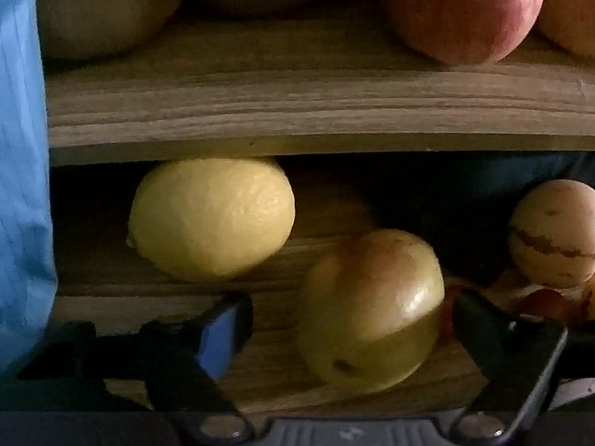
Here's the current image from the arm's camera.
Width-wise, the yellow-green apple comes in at 5.5 cm.
